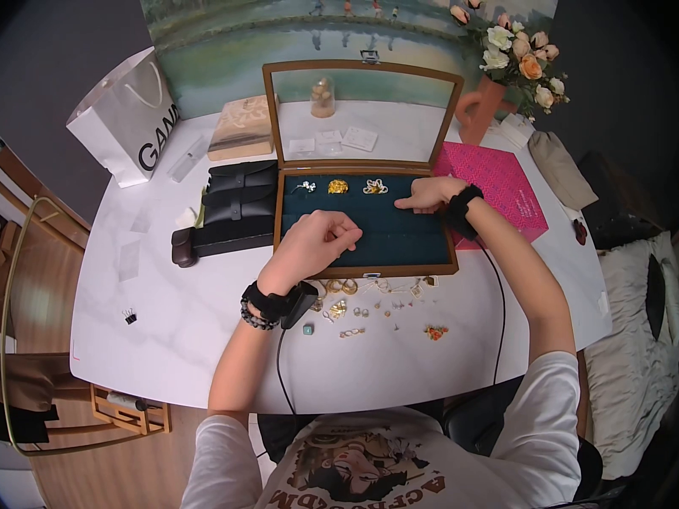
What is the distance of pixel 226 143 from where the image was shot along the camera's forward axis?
586 millimetres

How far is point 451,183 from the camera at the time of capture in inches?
14.77

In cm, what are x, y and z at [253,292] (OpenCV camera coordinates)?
(-10.6, 4.6, 30.6)

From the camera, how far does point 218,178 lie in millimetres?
544

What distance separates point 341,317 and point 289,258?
193 millimetres

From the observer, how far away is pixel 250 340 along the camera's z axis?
11.93 inches

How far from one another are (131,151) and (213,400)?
654mm

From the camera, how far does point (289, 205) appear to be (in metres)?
0.521

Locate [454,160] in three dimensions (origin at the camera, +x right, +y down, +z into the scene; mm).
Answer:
(241, -198, 484)

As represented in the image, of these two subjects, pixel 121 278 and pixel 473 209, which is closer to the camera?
pixel 473 209

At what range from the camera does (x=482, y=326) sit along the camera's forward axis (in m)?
0.454

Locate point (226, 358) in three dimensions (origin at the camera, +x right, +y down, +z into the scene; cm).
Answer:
(-15.4, 14.2, 31.3)

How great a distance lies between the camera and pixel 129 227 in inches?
20.66

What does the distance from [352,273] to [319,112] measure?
1.669 ft

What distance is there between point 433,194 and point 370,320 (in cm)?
24.5

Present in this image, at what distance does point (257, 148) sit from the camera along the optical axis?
580 mm

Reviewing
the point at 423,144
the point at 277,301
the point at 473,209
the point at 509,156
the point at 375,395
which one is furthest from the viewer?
the point at 423,144

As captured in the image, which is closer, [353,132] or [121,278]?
[121,278]

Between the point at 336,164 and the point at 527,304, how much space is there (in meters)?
0.481

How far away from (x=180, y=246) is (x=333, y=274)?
12.33 inches

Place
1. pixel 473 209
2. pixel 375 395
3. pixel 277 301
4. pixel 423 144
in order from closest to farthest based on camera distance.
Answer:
pixel 277 301 < pixel 473 209 < pixel 375 395 < pixel 423 144

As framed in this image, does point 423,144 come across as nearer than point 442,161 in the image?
No

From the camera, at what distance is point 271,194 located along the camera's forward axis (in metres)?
0.530
